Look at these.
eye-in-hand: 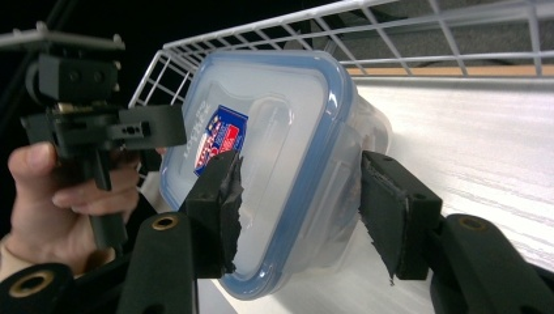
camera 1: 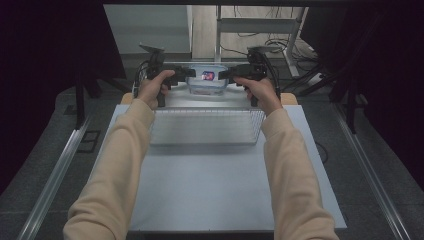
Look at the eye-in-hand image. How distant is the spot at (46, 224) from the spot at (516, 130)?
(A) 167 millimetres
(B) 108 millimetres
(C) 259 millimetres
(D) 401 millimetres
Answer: D
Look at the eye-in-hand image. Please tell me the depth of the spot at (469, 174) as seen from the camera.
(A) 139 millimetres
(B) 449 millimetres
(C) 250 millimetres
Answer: C
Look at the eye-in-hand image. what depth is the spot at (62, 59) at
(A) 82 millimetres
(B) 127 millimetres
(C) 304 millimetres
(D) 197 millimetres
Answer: D
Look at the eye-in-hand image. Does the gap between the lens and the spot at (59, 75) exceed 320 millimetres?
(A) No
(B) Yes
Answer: A
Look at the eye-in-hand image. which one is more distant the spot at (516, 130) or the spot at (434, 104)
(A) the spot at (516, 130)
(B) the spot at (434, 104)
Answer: B
